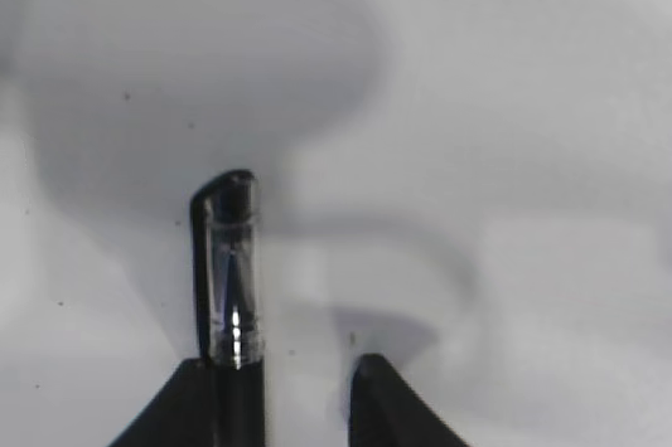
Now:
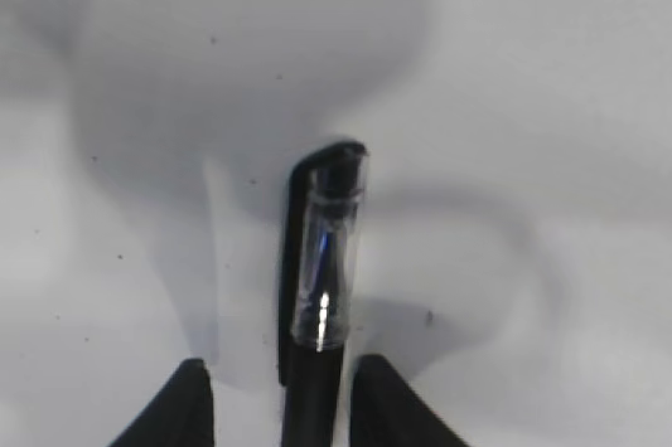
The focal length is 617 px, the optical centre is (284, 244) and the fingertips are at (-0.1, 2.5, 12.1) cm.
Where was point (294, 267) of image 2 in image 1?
[204, 290]
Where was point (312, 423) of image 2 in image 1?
[241, 439]
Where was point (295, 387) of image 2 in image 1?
[220, 406]
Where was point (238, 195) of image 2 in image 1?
[161, 225]
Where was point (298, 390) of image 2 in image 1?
[223, 409]
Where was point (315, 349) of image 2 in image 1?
[234, 367]
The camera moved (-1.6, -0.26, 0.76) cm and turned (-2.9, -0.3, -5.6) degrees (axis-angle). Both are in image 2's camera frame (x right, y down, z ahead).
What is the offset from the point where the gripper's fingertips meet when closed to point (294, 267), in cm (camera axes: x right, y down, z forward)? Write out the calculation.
Same point in image 1: (204, 290)
Lens distortion: small
With the camera's turn undone = (204, 290) rotated by (2.9, 0.3, 5.6) degrees = (205, 251)
Disparity in x = 205 − 294 = -89 px
Pixels from centre = 205 − 284 = -79 px
Depth = (focal length × move right − pixels from centre × move ahead) ÷ disparity = (617 × (-1.6) − (-79) × 0.76) ÷ (-89) = (-987.2 − (-60.04)) ÷ (-89) = -927.16 ÷ (-89) = 10.4 cm
Right of the camera = (x − centre x) × depth ÷ focal length = (294 − 284) × 10.4 ÷ 617 = 0.2 cm
Down from the camera = (y − centre y) × depth ÷ focal length = (267 − 244) × 10.4 ÷ 617 = 0.4 cm
Offset = (right, down, depth) − fingertips = (0.2, 0.4, 10.4) − (-0.1, 2.5, 12.1) = (0.3, -2.1, -1.7) cm
Is that point where the fingertips would close? no
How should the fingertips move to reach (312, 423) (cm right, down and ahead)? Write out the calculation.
Same point in image 1: (241, 439)
Lens distortion: small
With the camera's turn undone = (241, 439) rotated by (2.9, 0.3, 5.6) degrees = (228, 400)
Disparity in x = 228 − 312 = -84 px
Pixels from centre = 228 − 284 = -56 px
Depth = (focal length × move right − pixels from centre × move ahead) ÷ disparity = (617 × (-1.6) − (-56) × 0.76) ÷ (-84) = (-987.2 − (-42.56)) ÷ (-84) = -944.64 ÷ (-84) = 11.2 cm
Right of the camera = (x − centre x) × depth ÷ focal length = (312 − 284) × 11.2 ÷ 617 = 0.5 cm
Down from the camera = (y − centre y) × depth ÷ focal length = (423 − 244) × 11.2 ÷ 617 = 3.2 cm
Offset = (right, down, depth) − fingertips = (0.5, 3.2, 11.2) − (-0.1, 2.5, 12.1) = (0.6, 0.7, -0.9) cm
Is that point where the fingertips would close? yes
